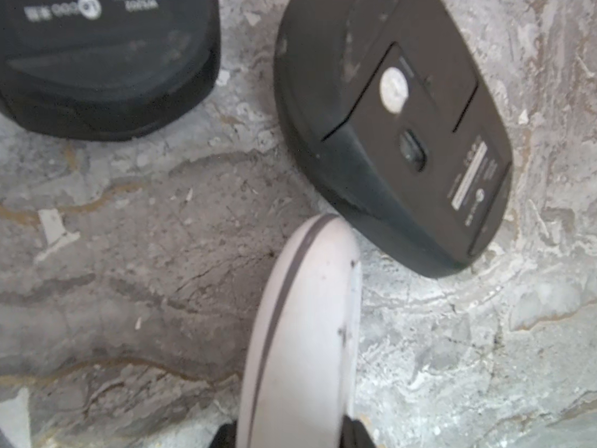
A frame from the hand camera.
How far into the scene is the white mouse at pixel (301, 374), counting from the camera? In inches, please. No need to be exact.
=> Approximately 3 in.
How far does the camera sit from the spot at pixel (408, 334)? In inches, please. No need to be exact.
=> About 6 in from the camera.
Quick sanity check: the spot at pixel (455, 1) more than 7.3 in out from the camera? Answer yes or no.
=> No
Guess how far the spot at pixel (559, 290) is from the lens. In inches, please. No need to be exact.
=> I'd estimate 7 in.
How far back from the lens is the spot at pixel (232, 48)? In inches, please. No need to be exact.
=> About 4 in.
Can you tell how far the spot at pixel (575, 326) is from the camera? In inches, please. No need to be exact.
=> Looks like 7 in.
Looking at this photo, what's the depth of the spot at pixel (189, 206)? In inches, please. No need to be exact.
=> Depth: 4 in.
